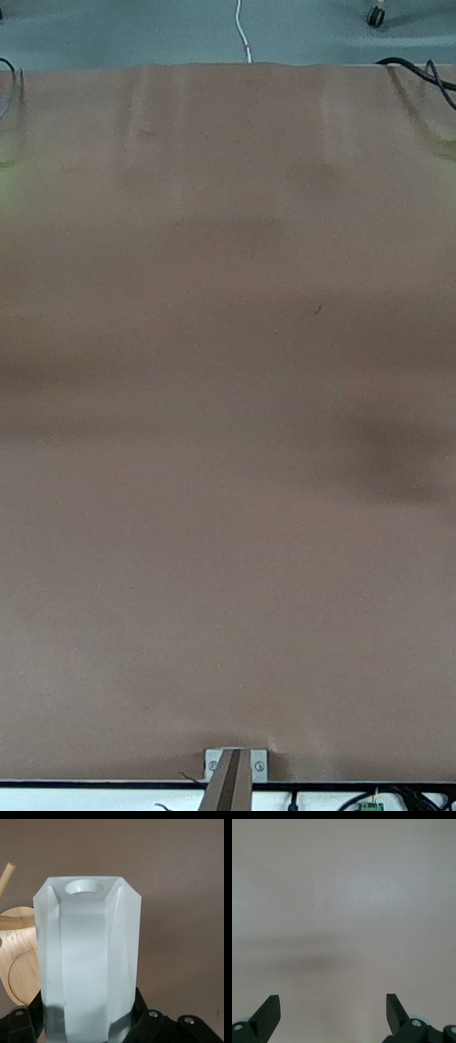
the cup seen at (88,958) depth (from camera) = 9 centimetres
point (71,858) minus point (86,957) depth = 29 centimetres
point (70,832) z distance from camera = 38 centimetres
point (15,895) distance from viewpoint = 36 centimetres
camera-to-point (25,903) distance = 37 centimetres
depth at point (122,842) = 39 centimetres
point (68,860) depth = 38 centimetres
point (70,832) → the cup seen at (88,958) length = 37 centimetres
